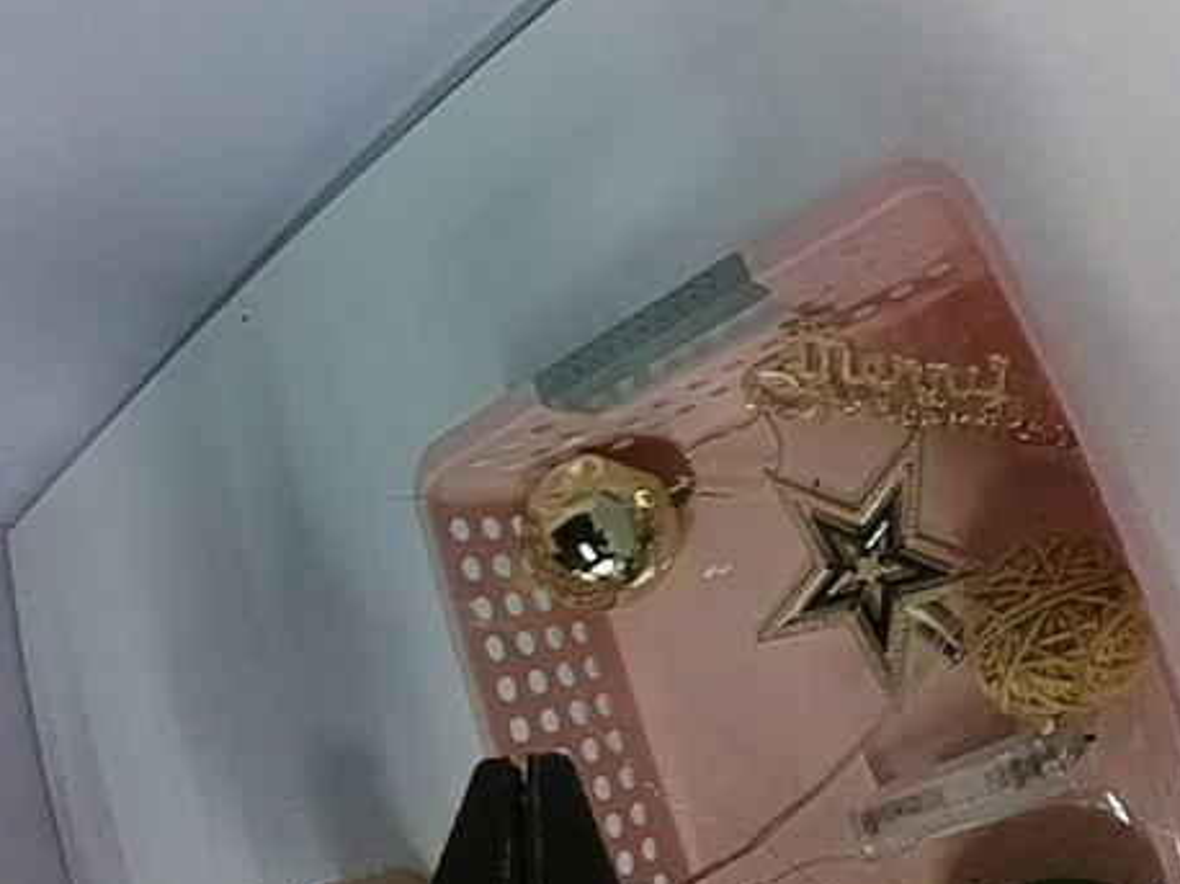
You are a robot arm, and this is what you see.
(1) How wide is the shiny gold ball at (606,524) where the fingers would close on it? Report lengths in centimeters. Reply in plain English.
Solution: Close to 5.4 cm.
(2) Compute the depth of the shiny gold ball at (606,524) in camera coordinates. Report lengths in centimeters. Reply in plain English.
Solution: I'd say 30.6 cm.
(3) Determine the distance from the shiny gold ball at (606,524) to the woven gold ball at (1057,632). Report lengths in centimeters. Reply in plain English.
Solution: Best guess: 15.6 cm.
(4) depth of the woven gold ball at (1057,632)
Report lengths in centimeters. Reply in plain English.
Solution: Its depth is about 20.1 cm.
